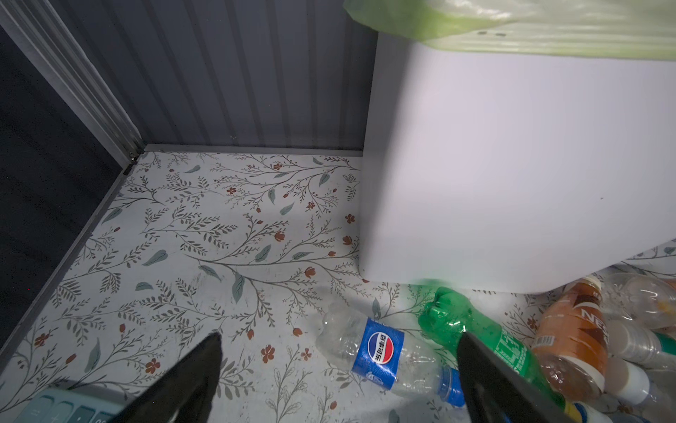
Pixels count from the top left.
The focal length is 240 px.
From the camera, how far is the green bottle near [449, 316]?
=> about 26 cm
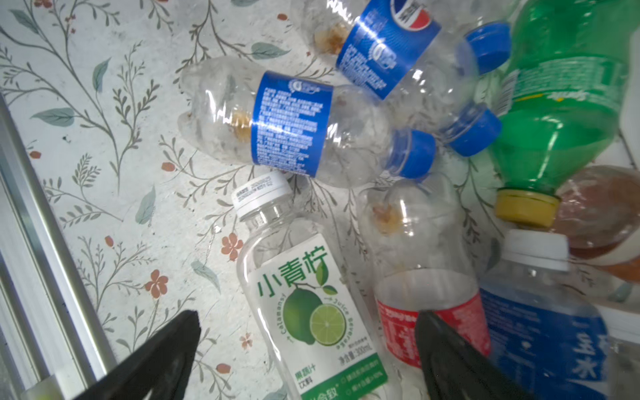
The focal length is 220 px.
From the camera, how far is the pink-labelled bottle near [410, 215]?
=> about 13 cm
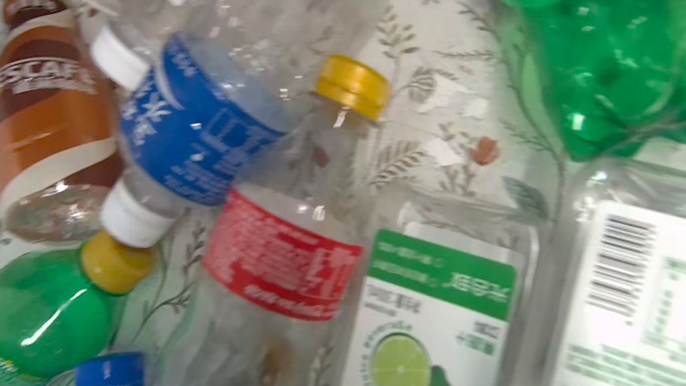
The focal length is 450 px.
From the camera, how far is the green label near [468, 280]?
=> about 16 cm
